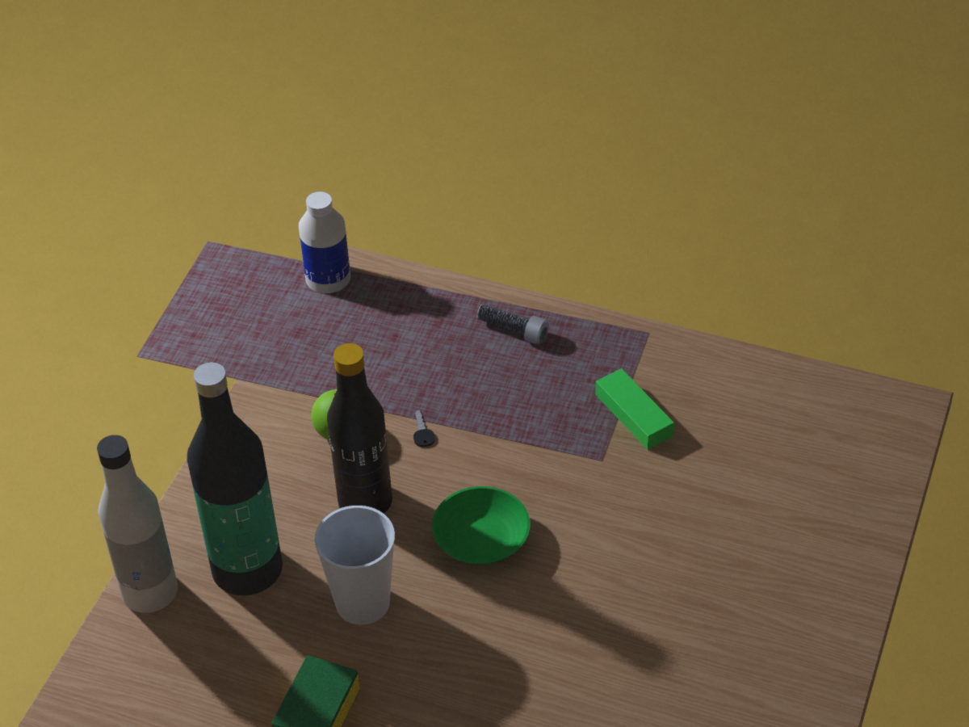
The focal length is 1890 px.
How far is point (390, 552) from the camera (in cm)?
189.5
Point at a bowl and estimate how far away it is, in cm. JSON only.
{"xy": [480, 525], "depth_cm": 204.4}
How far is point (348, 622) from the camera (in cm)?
196.5
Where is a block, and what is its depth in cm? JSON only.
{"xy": [635, 409], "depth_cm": 212.7}
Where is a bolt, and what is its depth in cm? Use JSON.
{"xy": [515, 323], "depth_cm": 222.8}
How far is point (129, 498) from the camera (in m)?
1.867
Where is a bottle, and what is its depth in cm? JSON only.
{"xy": [324, 245], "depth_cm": 224.6}
